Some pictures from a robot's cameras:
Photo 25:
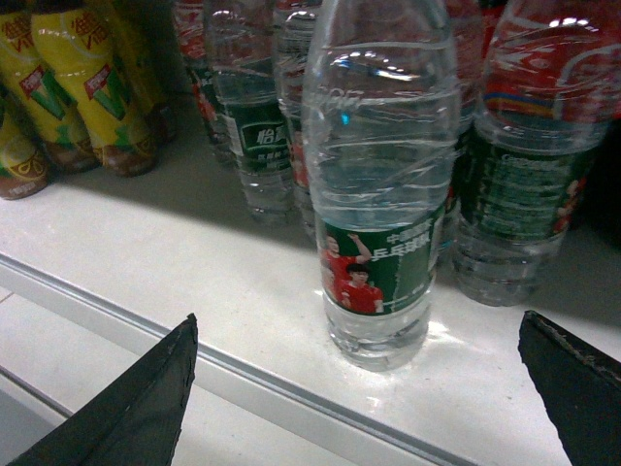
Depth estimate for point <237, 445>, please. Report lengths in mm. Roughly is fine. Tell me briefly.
Maybe 458 mm.

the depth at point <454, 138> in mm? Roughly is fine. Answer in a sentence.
I'd estimate 152 mm.

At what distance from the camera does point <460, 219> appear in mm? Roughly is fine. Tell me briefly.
Roughly 248 mm from the viewpoint.

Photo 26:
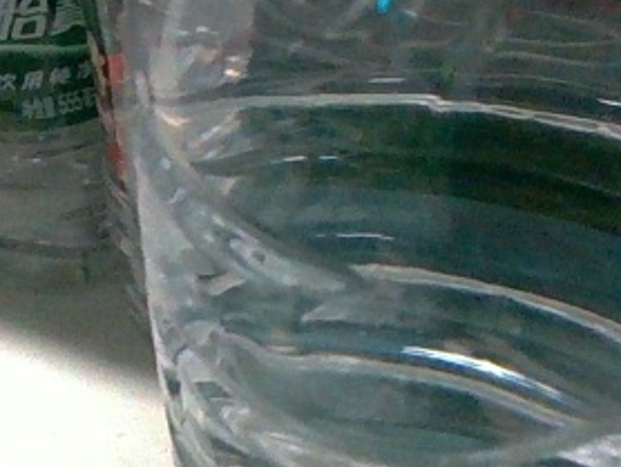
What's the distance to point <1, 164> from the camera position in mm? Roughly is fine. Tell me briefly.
About 223 mm.

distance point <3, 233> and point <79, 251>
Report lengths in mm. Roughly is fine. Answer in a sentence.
I get 22 mm.

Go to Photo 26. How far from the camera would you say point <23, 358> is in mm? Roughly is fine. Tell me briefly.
Approximately 240 mm.

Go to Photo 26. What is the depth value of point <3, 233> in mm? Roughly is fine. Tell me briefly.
About 244 mm.

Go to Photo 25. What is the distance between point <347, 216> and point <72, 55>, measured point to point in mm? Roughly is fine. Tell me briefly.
Close to 349 mm.

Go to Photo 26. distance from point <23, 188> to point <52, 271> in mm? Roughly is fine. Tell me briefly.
Roughly 32 mm.

